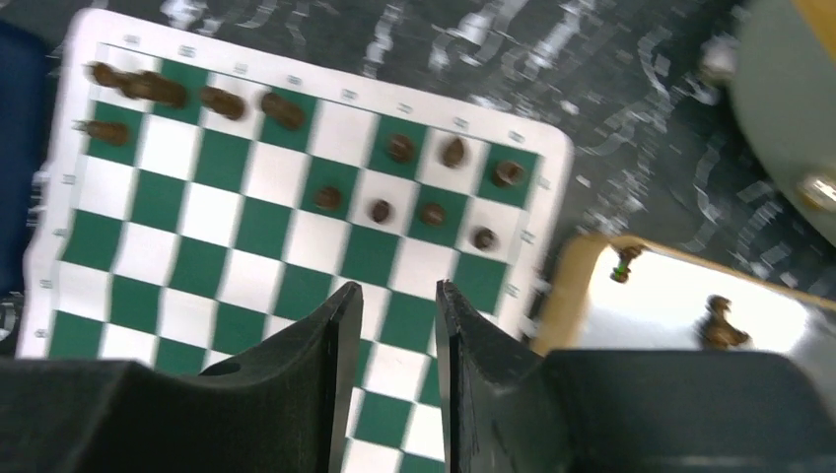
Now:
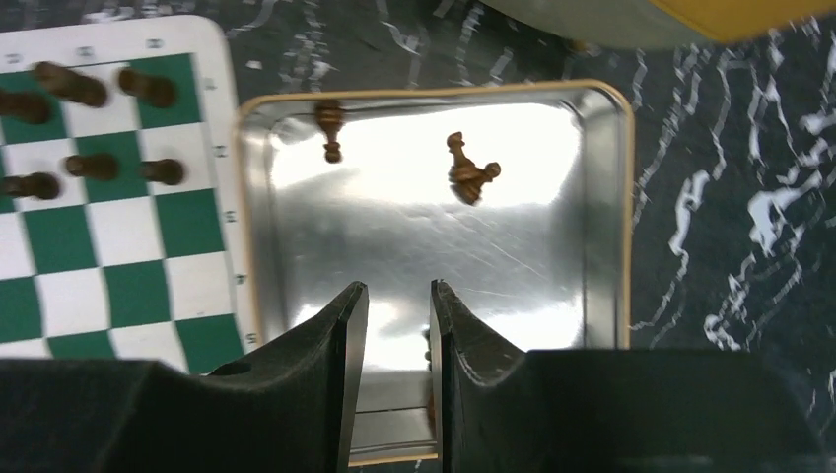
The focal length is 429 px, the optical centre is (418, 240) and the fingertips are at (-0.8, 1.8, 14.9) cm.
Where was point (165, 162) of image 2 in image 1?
[481, 228]
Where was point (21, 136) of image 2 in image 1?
[380, 166]
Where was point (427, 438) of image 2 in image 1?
out of view
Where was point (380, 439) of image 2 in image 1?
out of view
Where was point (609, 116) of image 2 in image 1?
out of view
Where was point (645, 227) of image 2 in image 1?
out of view
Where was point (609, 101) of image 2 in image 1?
out of view
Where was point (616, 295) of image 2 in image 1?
out of view
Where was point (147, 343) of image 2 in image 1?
[400, 366]
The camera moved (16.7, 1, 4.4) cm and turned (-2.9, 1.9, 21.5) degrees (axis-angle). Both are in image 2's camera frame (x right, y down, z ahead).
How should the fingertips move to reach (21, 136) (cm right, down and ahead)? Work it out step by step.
Match in image 1: (380, 166)
Lens distortion: small
Without the rotation = (380, 166) rotated by (2.9, -1.9, -21.5) degrees = (337, 166)
Disparity in x = 337 - 21 = 316 px
Pixels from centre = 337 - 418 = -81 px
Depth = (focal length × move right - pixels from centre × move ahead) / disparity = (429 × 16.7 - (-81) × 4.4) / 316 = (7164.3 - (-356.4)) / 316 = 7520.7 / 316 = 23.8 cm
Right of the camera ≈ -22.4 cm
Down from the camera ≈ -5.9 cm
From the fingertips = (right, down, depth) - fingertips = (-22.4, -5.9, 23.8) - (-0.8, 1.8, 14.9) = (-21.6, -7.7, 8.9) cm
Between the fingers? no
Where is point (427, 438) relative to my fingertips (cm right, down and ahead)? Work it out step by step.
Match in image 1: out of view, so can't triangulate
Estimated depth ≈ 25.7 cm
Right of the camera = (x - centre x) × depth / focal length = (427 - 418) × 25.7 / 429 = 0.5 cm
Down from the camera = (y - centre y) × depth / focal length = (438 - 240) × 25.7 / 429 = 11.9 cm
From the fingertips = (right, down, depth) - fingertips = (0.5, 11.9, 25.7) - (-0.8, 1.8, 14.9) = (1.3, 10.1, 10.8) cm
Between the fingers? no
